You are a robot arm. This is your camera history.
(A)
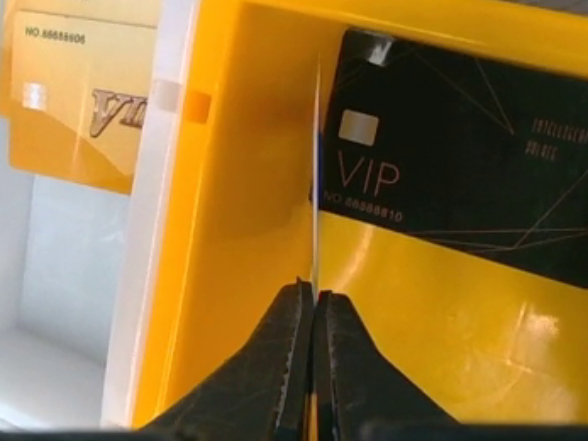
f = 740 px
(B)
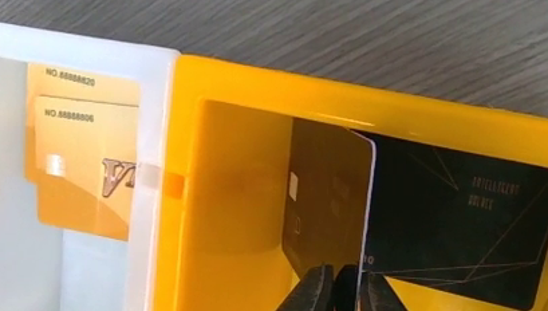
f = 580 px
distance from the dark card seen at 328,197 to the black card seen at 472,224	2.2 inches.
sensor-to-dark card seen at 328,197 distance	6.4 inches.
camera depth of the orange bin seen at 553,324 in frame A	8.5 inches.
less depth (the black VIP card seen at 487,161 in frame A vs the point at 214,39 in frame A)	The point at 214,39 in frame A.
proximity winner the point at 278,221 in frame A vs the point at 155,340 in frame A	The point at 155,340 in frame A.
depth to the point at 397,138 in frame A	8.2 inches.
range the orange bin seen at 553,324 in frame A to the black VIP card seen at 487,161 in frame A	2.2 inches.
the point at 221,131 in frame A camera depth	6.6 inches.
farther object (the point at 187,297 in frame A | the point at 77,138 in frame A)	The point at 77,138 in frame A.
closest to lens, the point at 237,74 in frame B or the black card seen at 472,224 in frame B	The point at 237,74 in frame B.
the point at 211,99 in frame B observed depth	6.2 inches.
